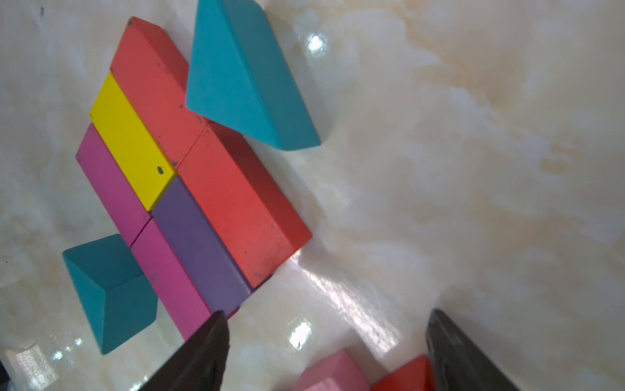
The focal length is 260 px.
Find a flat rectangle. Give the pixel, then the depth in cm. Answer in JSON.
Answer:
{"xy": [188, 199], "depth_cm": 11.9}

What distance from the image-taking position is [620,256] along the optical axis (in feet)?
0.228

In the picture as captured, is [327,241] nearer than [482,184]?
No

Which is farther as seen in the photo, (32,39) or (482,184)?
(32,39)

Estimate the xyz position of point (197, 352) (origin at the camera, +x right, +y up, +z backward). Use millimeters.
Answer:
(-34, -44, -83)

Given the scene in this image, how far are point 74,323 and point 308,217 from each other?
0.235 meters

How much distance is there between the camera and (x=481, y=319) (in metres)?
0.089

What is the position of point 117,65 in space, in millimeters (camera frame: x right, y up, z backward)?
(-90, 57, -124)

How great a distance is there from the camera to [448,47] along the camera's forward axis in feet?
0.254

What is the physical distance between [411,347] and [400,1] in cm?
11.6

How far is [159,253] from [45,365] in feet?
0.807

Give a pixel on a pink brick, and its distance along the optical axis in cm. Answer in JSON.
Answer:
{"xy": [330, 385], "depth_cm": 10.5}

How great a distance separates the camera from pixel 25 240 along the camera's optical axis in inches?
9.34

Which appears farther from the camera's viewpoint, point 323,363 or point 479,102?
point 323,363

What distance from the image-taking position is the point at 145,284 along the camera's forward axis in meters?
0.157

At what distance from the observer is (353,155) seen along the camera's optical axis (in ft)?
0.320

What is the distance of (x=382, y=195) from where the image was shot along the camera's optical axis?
9.6 centimetres

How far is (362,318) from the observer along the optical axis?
10.9 cm

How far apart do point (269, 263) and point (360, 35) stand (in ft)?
0.282
